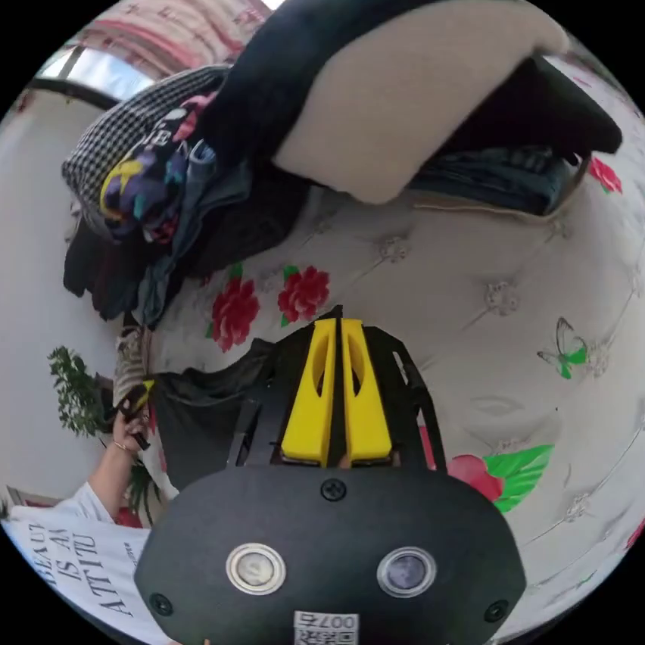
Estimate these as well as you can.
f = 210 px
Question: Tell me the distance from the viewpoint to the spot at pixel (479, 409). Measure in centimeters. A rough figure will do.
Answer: It's about 18 centimeters away.

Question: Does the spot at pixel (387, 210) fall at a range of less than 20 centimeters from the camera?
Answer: no

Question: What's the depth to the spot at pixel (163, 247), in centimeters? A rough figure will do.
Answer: Estimated at 38 centimeters.

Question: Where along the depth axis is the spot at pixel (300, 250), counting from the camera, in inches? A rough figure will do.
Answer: Depth: 15 inches.

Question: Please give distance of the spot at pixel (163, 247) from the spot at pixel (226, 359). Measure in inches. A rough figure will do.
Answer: 12 inches

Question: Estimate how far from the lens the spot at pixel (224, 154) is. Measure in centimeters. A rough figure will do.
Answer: The depth is 24 centimeters.

